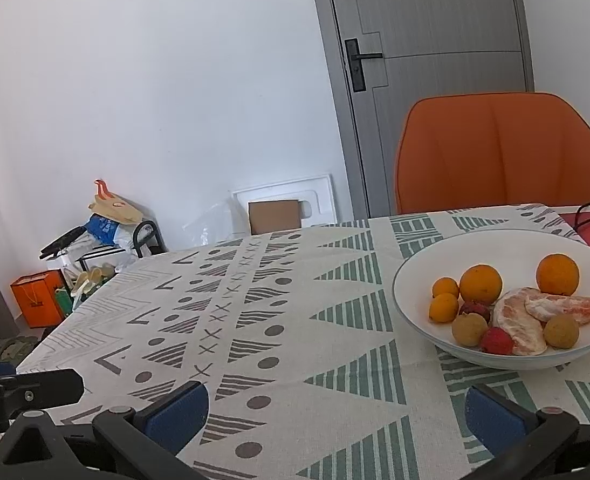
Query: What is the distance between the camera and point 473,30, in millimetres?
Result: 1424 millimetres
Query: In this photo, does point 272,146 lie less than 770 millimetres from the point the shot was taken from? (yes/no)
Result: No
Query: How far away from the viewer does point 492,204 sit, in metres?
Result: 0.755 metres
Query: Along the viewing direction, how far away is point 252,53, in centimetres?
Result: 163.3 centimetres
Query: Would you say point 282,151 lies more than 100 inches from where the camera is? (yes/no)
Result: No
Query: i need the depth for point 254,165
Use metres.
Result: 1.824 metres
